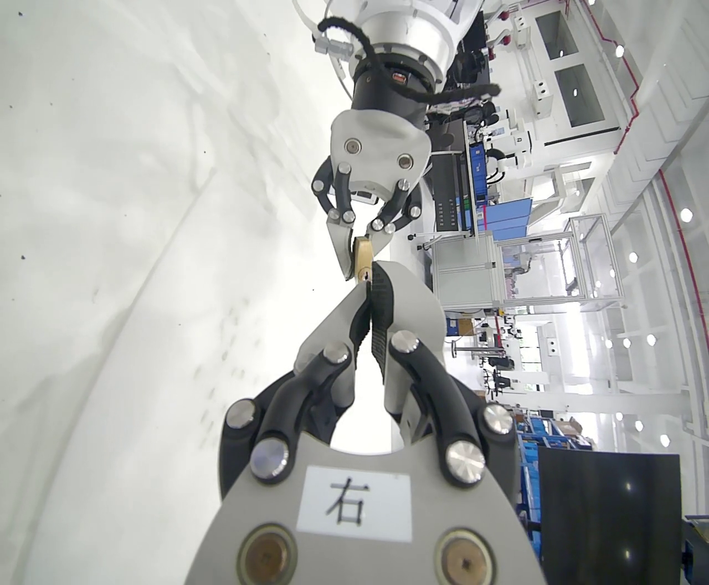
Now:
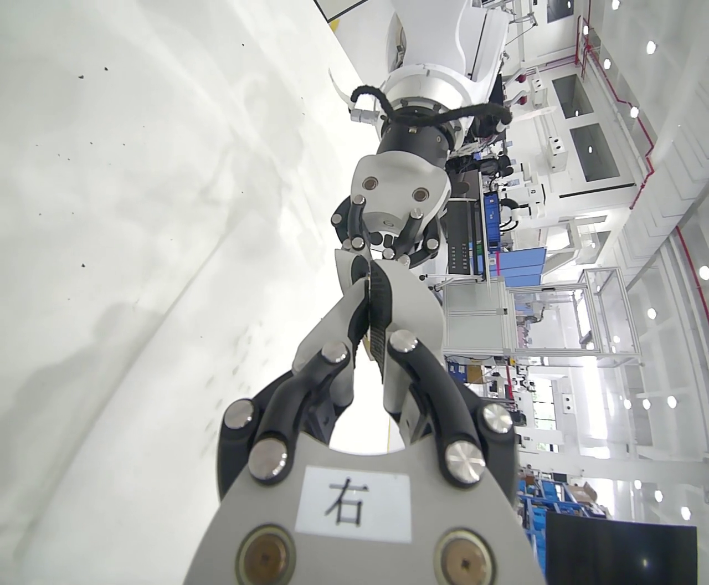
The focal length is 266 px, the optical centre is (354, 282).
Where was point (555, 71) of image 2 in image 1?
[538, 7]
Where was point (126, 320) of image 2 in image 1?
[89, 313]
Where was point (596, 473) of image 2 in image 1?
[580, 408]
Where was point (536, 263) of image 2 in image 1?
[522, 214]
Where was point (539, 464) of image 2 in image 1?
[527, 403]
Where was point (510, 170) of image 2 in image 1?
[496, 118]
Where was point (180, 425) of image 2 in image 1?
[171, 417]
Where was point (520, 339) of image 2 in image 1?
[508, 291]
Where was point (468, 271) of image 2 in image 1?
[456, 227]
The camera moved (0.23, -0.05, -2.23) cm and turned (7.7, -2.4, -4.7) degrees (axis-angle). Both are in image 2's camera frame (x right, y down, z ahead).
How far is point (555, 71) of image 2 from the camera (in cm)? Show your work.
Match in image 1: (538, 7)
Lens distortion: too large to triangulate
Depth ≈ 540.4 cm
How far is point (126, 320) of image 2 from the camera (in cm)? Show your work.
Match in image 1: (89, 313)
Lens distortion: too large to triangulate
Depth ≈ 17.4 cm
